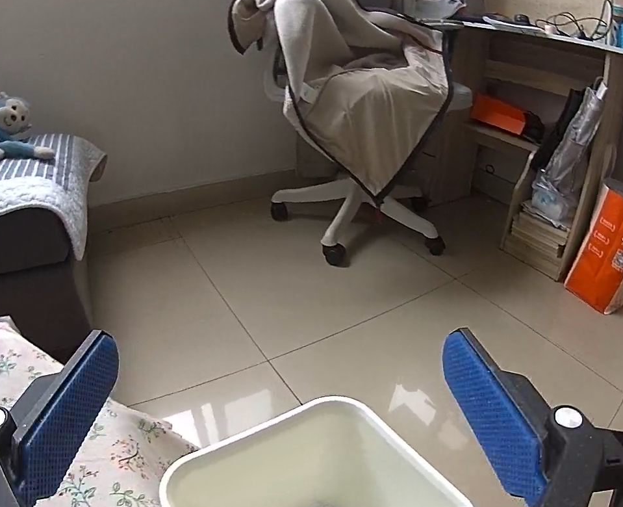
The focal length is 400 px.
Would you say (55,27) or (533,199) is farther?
(533,199)

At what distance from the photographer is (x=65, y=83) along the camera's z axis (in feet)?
3.118

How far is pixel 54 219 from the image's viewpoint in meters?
0.563

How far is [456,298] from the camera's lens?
3.313 ft

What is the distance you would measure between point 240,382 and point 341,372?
202mm

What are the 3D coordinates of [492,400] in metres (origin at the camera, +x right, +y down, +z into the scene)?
(0.043, 0.035, 0.084)

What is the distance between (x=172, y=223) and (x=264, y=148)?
436 mm

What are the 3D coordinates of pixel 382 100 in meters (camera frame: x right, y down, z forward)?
(0.163, -0.340, 0.846)

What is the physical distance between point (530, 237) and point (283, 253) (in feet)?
2.562

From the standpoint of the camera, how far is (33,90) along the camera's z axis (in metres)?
0.901

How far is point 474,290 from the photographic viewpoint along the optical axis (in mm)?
1045

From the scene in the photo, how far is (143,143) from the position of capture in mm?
1182

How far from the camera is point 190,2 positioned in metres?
1.044

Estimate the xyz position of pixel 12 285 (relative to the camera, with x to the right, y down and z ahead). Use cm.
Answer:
(-53.7, 6.9, 57.8)

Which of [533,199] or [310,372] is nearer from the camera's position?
[310,372]

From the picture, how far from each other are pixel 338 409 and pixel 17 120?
3.054 ft

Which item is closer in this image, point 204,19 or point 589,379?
point 589,379

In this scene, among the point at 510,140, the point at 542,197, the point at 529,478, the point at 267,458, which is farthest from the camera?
the point at 510,140

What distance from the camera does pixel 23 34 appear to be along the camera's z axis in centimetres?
80.2

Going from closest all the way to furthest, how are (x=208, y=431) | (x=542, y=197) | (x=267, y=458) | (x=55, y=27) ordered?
(x=267, y=458), (x=208, y=431), (x=55, y=27), (x=542, y=197)

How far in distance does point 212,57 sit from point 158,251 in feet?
2.138

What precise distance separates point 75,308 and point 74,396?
71.4cm

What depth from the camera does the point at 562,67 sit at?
3.640ft
